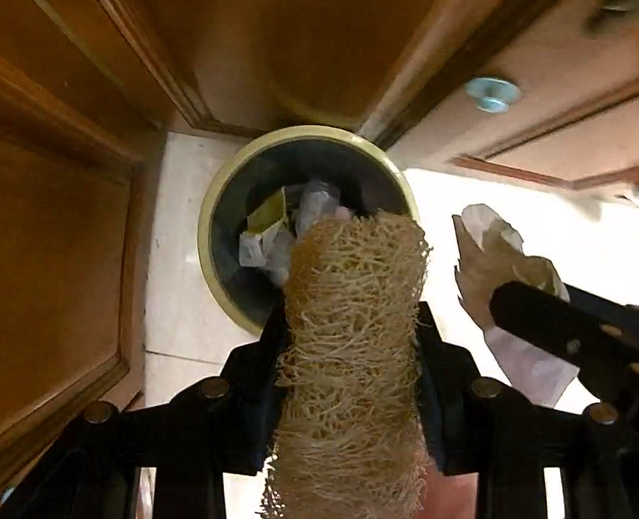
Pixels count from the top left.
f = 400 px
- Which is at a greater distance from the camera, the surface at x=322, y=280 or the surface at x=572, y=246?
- The surface at x=572, y=246
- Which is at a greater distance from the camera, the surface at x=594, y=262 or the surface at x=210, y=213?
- The surface at x=594, y=262
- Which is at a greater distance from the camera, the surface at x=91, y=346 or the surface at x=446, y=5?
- The surface at x=91, y=346
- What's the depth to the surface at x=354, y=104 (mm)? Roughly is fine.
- 385 millimeters
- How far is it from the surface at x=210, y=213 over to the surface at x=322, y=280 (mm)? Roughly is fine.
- 364 millimeters
